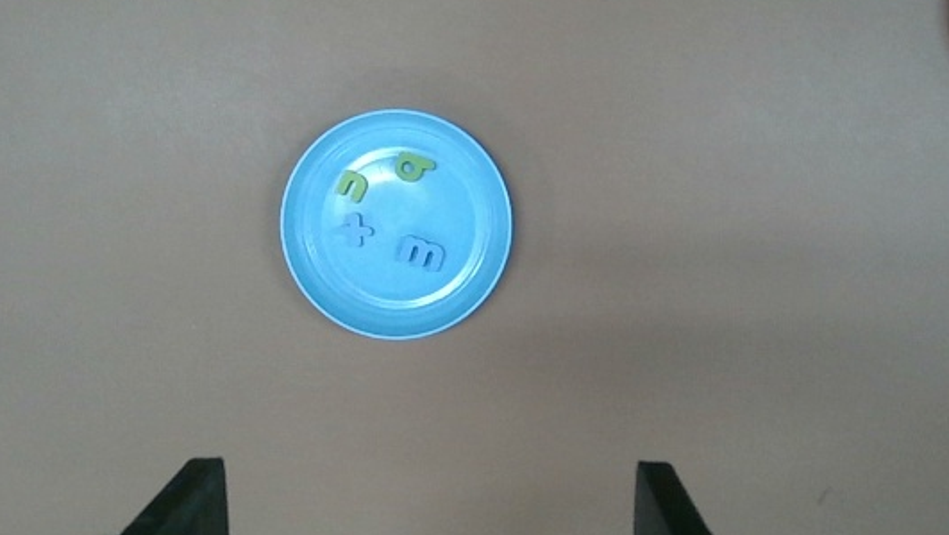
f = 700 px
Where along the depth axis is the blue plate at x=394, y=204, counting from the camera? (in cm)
About 61.8 cm.
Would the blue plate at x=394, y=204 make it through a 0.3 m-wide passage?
Yes.
